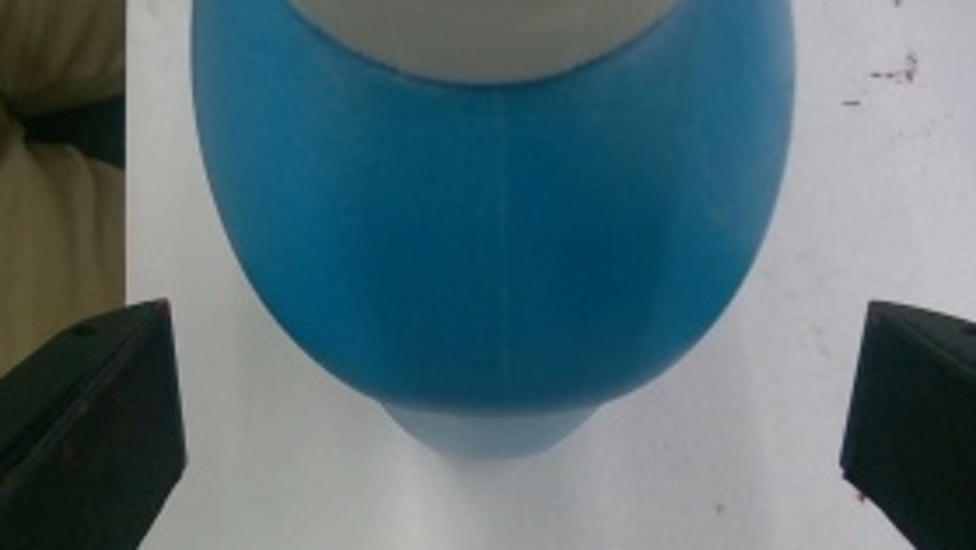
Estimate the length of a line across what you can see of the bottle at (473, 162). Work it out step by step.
Actual span ≈ 4.4 cm
Edges: (208, 162), (781, 162)
Span in the image = 781 − 208 = 573 px
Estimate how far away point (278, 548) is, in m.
0.211
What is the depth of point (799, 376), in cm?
21.3
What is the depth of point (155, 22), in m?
0.250
